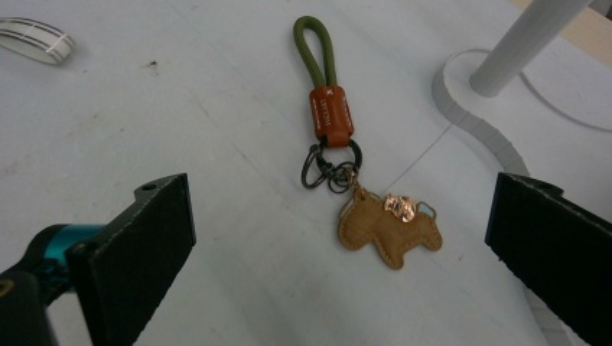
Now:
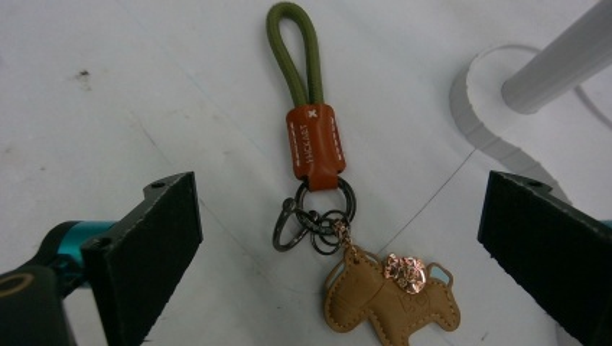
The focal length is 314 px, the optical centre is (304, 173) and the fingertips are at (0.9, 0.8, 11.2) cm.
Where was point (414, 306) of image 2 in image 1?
[407, 231]
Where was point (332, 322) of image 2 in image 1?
[345, 241]
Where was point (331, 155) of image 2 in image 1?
[343, 122]
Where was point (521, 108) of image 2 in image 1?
[484, 92]
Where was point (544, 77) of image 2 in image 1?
[496, 66]
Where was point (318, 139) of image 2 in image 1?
[333, 110]
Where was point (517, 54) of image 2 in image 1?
[479, 55]
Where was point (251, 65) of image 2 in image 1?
[281, 60]
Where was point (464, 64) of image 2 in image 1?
[441, 63]
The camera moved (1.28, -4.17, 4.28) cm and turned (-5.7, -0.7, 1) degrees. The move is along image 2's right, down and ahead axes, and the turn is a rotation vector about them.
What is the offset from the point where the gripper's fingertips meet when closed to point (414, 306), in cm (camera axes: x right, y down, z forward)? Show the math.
Match in image 1: (407, 231)
Lens distortion: small
Corrected for the turn = (407, 231) rotated by (5.7, 0.7, -1) degrees = (411, 198)
Disparity in y = 198 - 306 = -108 px
Pixels from centre = 198 - 173 = 25 px
Depth = (focal length · move down - pixels from centre · move ahead) / disparity = (314 · (-4.17) - 25 · 4.28) / (-108) = (-1309.38 - 107) / (-108) = -1416.38 / (-108) = 13.1 cm
Right of the camera = (x - centre x) · depth / focal length = (414 - 304) · 13.1 / 314 = 4.6 cm
Down from the camera = (y - centre y) · depth / focal length = (306 - 173) · 13.1 / 314 = 5.5 cm
Offset = (right, down, depth) - fingertips = (4.6, 5.5, 13.1) - (0.9, 0.8, 11.2) = (3.7, 4.7, 1.9) cm
Between the fingers? no
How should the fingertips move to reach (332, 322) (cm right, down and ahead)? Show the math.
Match in image 1: (345, 241)
Lens distortion: small
Corrected for the turn = (345, 241) rotated by (5.7, 0.7, -1) degrees = (349, 208)
Disparity in y = 208 - 322 = -114 px
Pixels from centre = 208 - 173 = 35 px
Depth = (focal length · move down - pixels from centre · move ahead) / disparity = (314 · (-4.17) - 35 · 4.28) / (-114) = (-1309.38 - 149.8) / (-114) = -1459.18 / (-114) = 12.8 cm
Right of the camera = (x - centre x) · depth / focal length = (332 - 304) · 12.8 / 314 = 1.1 cm
Down from the camera = (y - centre y) · depth / focal length = (322 - 173) · 12.8 / 314 = 6.1 cm
Offset = (right, down, depth) - fingertips = (1.1, 6.1, 12.8) - (0.9, 0.8, 11.2) = (0.2, 5.3, 1.6) cm
Between the fingers? no
